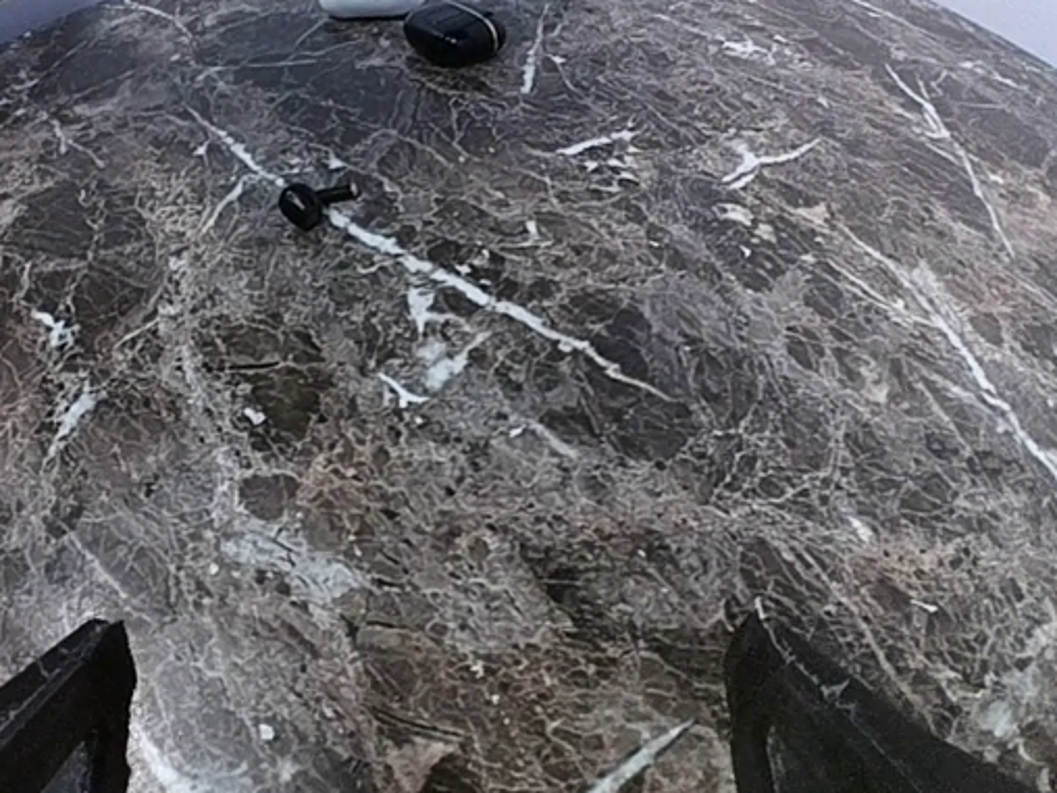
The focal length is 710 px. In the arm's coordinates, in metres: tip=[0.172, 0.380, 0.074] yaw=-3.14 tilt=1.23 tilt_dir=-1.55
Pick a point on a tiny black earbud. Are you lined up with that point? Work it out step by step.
Tiny black earbud: at (306, 205)
Going straight down, the gripper lands at: (448, 748)
Gap right in the image ≈ -0.050 m
Gap up in the image ≈ 0.189 m
Image right, in the arm's axes = (cos(yaw), sin(yaw)) = (cos(-3.14), sin(-3.14)) = (-1.000, -0.002)
Image up, in the arm's axes = (-sin(yaw), cos(yaw)) = (0.002, -1.000)
Move = gap right × image right + gap up × image up = -0.050 × (-1.000, -0.002) + 0.189 × (0.002, -1.000) = (0.050, -0.189) m
Goal = tip + move = (0.172, 0.380) + (0.050, -0.189) = (0.222, 0.191) m
Length of the move = √(0.050² + (-0.189)²) = 0.196 m
Lined up (within 0.02 m)? 0.196 ≥ 0.02, so no
